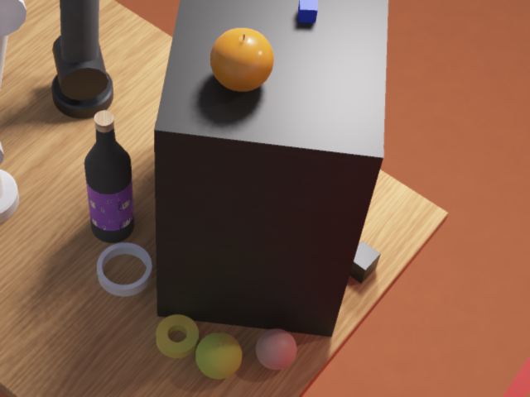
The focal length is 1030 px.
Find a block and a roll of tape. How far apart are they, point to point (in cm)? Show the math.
Block: pixel (307, 11), depth ≈ 142.4 cm
Roll of tape: pixel (174, 346), depth ≈ 167.4 cm
Offset in the image plane ≈ 54.4 cm
Depth offset = 167.4 − 142.4 = 25.0 cm
Straight-line distance = √(offset in the image plane² + depth offset²) = √(54.4² + 25.0²) = 59.9 cm
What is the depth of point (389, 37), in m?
3.392
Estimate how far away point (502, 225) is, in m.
2.995
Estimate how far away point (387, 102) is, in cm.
323.1
